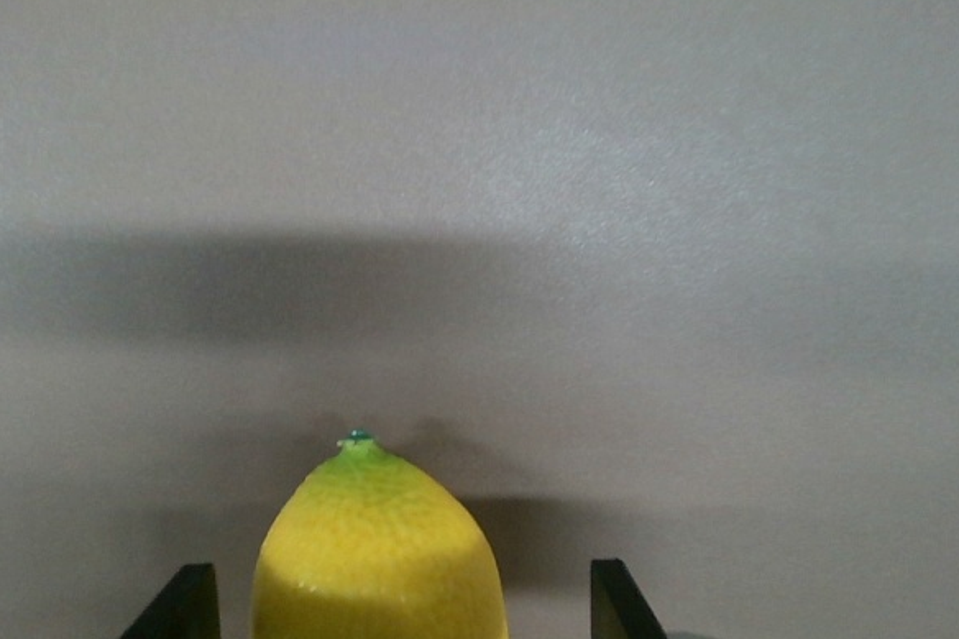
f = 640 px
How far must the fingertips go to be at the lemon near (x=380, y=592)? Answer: roughly 1.3 inches
